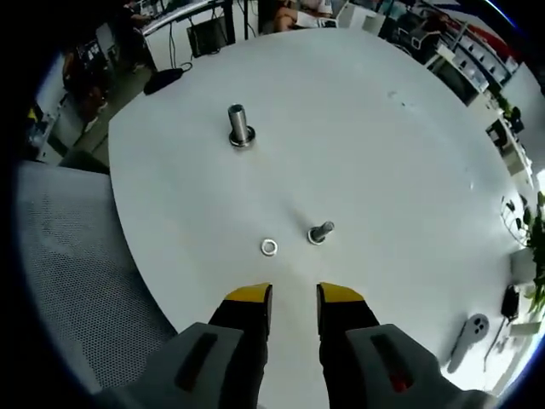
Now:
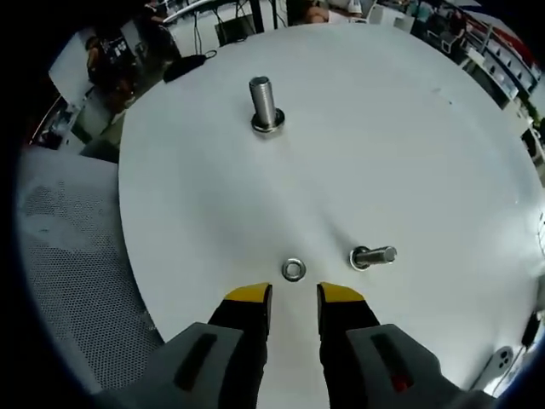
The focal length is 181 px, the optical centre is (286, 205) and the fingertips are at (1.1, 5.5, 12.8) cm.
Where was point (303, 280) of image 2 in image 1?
[276, 255]
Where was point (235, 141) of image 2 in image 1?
[214, 154]
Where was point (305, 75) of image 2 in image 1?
[271, 90]
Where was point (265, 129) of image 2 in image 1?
[240, 144]
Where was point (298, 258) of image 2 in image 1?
[272, 239]
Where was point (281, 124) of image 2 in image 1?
[253, 139]
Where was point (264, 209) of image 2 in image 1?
[243, 205]
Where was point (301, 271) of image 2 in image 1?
[275, 248]
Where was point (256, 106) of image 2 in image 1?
[233, 127]
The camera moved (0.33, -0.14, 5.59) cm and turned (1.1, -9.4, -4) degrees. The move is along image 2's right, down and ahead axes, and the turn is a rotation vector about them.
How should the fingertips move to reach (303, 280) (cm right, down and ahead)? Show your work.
Match in image 1: (276, 255)
Lens distortion: too large to triangulate
Depth ≈ 13.1 cm
Right of the camera ≈ 1.3 cm
Down from the camera ≈ 5.9 cm
From the fingertips = (right, down, depth) - fingertips = (1.3, 5.9, 13.1) - (1.1, 5.5, 12.8) = (0.2, 0.4, 0.3) cm
Between the fingers? yes
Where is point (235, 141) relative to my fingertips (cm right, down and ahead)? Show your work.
Match in image 1: (214, 154)
Lens distortion: too large to triangulate
Depth ≈ 17.9 cm
Right of the camera ≈ -5.4 cm
Down from the camera ≈ -6.8 cm
From the fingertips = (right, down, depth) - fingertips = (-5.4, -6.8, 17.9) - (1.1, 5.5, 12.8) = (-6.5, -12.3, 5.1) cm
Between the fingers? no
